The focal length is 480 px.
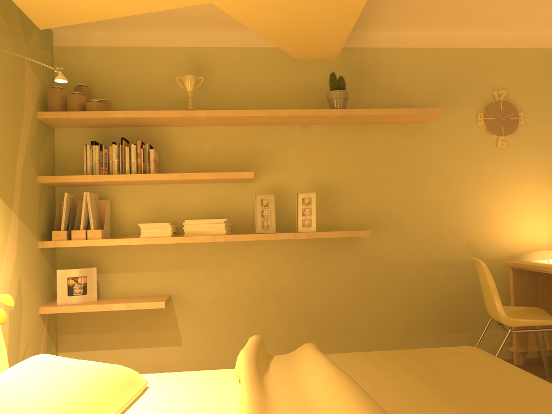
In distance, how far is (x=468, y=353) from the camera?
2137 millimetres

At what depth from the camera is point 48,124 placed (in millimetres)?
3135

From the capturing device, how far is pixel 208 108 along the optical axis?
3353 millimetres

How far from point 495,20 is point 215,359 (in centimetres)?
305

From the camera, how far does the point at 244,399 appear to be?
1554 mm

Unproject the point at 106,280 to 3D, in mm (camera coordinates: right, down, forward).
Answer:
(-1148, 495, 3238)

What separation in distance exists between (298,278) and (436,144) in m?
1.41

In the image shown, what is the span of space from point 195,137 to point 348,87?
1.16m

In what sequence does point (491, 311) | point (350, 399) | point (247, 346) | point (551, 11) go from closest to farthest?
point (350, 399) < point (247, 346) < point (491, 311) < point (551, 11)

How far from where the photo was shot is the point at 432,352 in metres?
2.17

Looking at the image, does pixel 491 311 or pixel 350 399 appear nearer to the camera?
pixel 350 399

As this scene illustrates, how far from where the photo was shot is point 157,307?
297 centimetres

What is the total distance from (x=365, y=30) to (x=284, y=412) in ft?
9.08

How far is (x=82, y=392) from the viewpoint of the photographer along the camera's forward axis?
1544mm

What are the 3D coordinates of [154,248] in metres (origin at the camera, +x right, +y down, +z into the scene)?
(-0.83, 0.29, 3.28)

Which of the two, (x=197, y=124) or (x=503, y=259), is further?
(x=503, y=259)

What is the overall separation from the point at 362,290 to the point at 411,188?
816mm

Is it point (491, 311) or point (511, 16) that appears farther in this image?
point (511, 16)

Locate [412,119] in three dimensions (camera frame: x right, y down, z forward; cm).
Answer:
(95, -61, 334)

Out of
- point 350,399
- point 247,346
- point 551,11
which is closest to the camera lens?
point 350,399

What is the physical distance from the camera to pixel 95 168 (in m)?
3.06

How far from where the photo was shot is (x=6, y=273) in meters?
2.50

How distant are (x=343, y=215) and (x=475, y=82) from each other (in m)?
1.41
